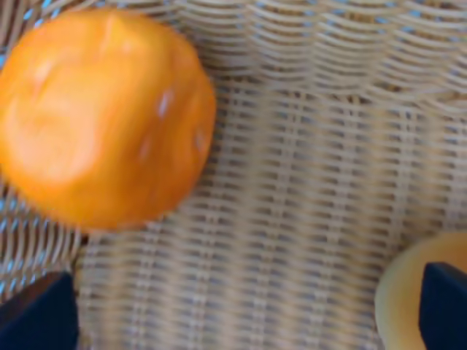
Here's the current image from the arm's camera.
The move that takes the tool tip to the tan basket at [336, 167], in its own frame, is 0.04 meters right, 0.00 meters up and 0.08 meters forward.
